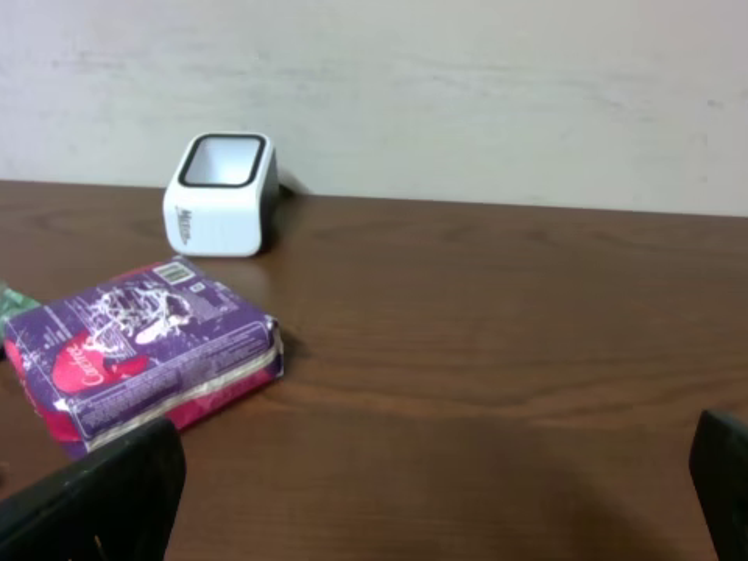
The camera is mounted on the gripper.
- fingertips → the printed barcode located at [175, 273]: 12.3 in.
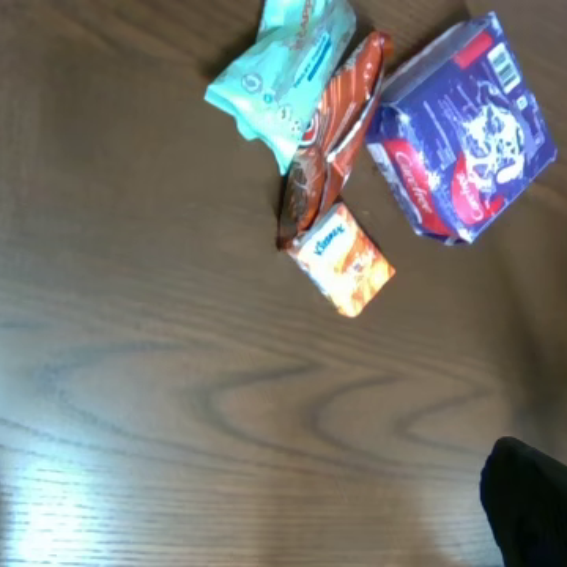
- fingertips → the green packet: 11.3 in.
